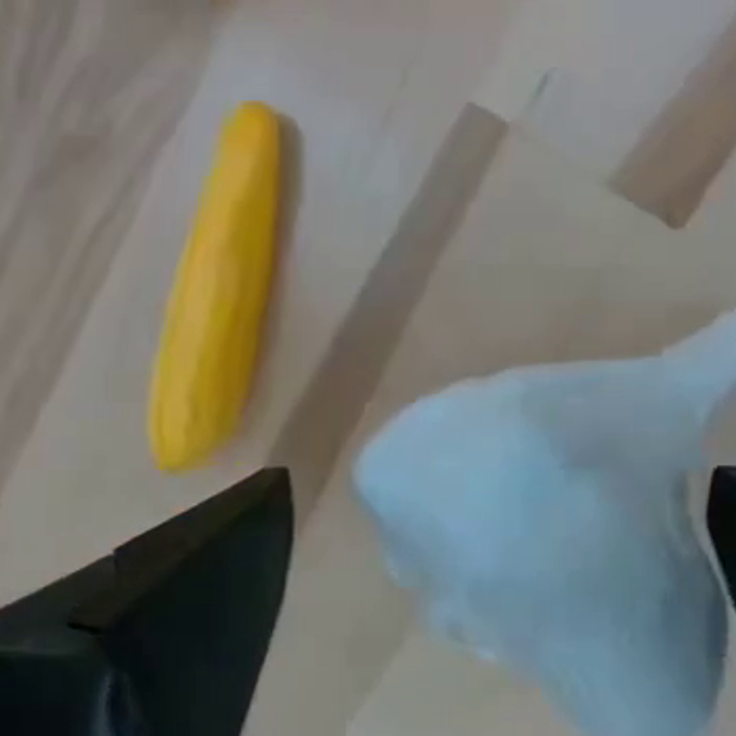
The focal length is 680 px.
**Question:** If the white garlic were shoved straight away from the small yellow chili @ (x=219, y=284), which way would it slide in the camera's view, left or right?
**Answer:** right

**Question:** Does the white garlic come after or before the image centre in a right-to-left scan?
**Answer:** before

**Question:** If we cropped this photo down to only its right half, would the small yellow chili @ (x=219, y=284) still be in it?
**Answer:** no

